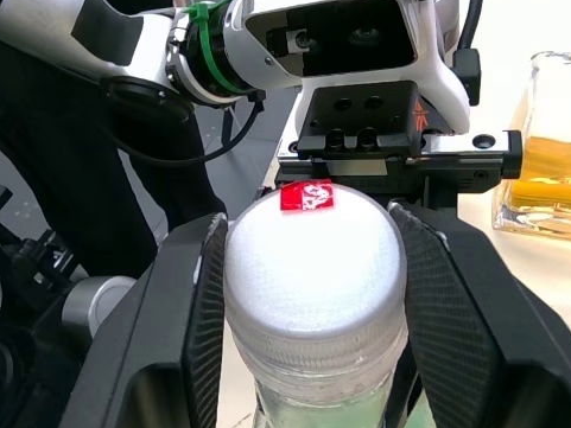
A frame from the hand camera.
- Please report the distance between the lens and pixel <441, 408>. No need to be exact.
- 8 centimetres
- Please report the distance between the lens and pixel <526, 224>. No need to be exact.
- 33 centimetres
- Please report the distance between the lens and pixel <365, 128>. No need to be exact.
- 15 centimetres
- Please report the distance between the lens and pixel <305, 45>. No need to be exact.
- 13 centimetres
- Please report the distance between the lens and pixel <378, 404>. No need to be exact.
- 11 centimetres
